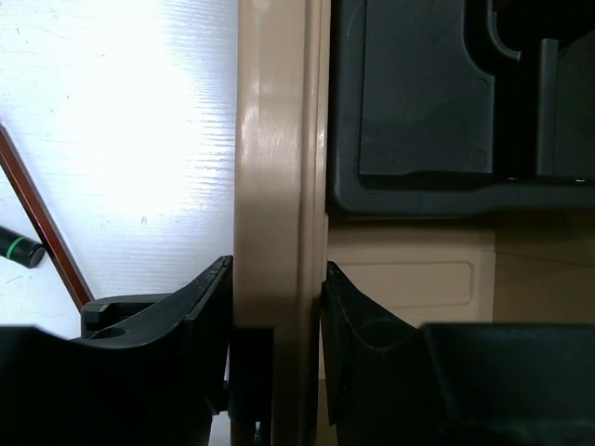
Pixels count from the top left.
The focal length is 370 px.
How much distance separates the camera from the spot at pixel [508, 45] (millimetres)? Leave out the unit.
160
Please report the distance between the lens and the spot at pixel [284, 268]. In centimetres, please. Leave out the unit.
11.9
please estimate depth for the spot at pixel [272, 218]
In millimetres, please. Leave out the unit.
118
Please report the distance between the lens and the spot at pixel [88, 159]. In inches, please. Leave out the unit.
9.8
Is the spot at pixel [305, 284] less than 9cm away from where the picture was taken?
no
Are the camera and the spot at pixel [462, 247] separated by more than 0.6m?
no
